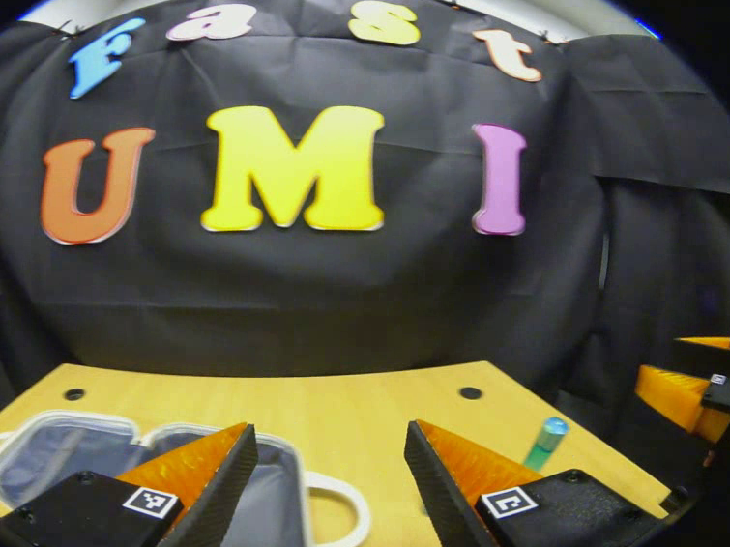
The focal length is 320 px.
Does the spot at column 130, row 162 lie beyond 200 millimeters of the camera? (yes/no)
yes
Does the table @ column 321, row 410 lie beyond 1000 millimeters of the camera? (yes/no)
no
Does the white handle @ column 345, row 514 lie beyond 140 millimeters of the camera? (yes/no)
yes
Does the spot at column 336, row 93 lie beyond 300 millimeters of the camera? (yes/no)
yes
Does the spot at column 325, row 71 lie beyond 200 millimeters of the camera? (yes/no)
yes
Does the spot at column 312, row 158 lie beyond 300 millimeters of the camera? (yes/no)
yes
